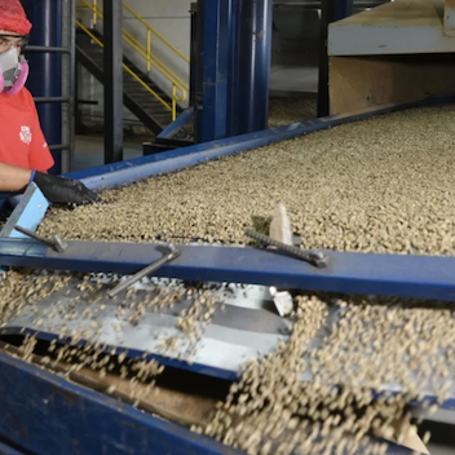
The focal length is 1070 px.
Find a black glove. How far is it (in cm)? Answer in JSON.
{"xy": [63, 190], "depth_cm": 259.7}
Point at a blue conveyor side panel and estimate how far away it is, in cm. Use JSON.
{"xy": [203, 151], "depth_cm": 322.8}
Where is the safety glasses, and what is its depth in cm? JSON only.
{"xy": [7, 40], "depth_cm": 289.4}
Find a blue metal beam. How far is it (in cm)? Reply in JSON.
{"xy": [256, 266], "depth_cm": 199.7}
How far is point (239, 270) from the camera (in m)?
2.006
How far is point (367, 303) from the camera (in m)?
1.961
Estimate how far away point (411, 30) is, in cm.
348.8
